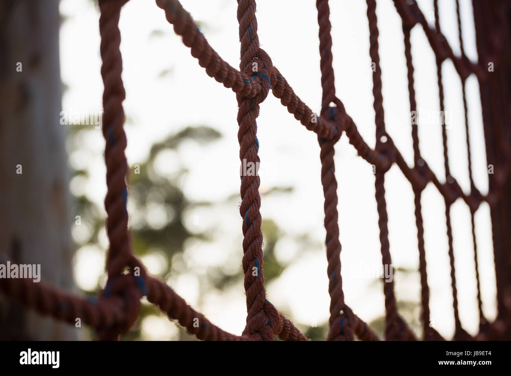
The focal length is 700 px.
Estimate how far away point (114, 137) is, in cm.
72.9
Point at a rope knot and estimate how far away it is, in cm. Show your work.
Pixel: (127, 299)
Edge pixels: (113, 338), (131, 273)
Size in pixels = sqrt((131 - 113)^2 + (338 - 273)^2) = 67 px
True size ≈ 7.1 cm
Depth = focal length * true size / size in pixels = 700 * 7.1 / 67 = 74.2 cm
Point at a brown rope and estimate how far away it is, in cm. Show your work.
Pixel: (418, 193)
Edge pixels: (405, 24), (428, 339)
Size in pixels = sqrt((428 - 405)^2 + (339 - 24)^2) = 316 px
True size ≈ 53.4 cm
Depth = focal length * true size / size in pixels = 700 * 53.4 / 316 = 118.3 cm
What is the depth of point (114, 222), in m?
0.730
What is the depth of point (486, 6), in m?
1.494
